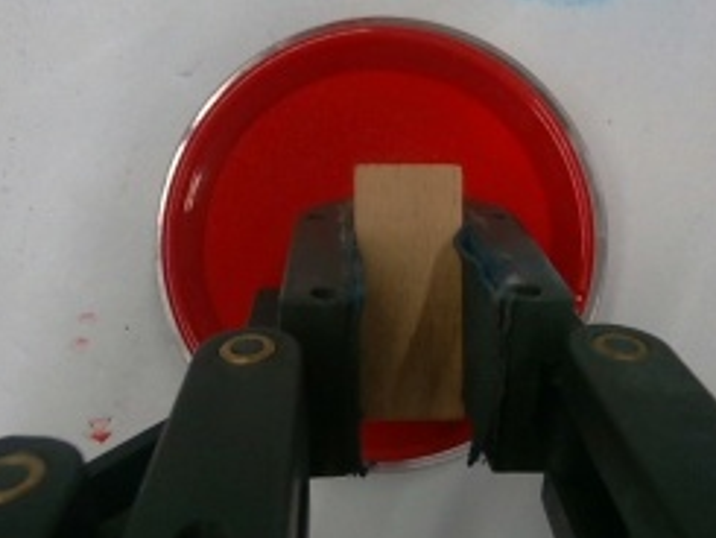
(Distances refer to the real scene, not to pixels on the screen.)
* **line length point (x=463, y=273) to point (x=626, y=135):** 52 mm
* **point (x=252, y=138) z-depth:** 116 mm
* **point (x=463, y=273) camera distance:** 91 mm
* **point (x=375, y=460) observed depth:** 110 mm
* **point (x=600, y=296) depth:** 119 mm
* **point (x=626, y=135) camera range:** 120 mm
* **point (x=615, y=448) z distance from camera:** 59 mm
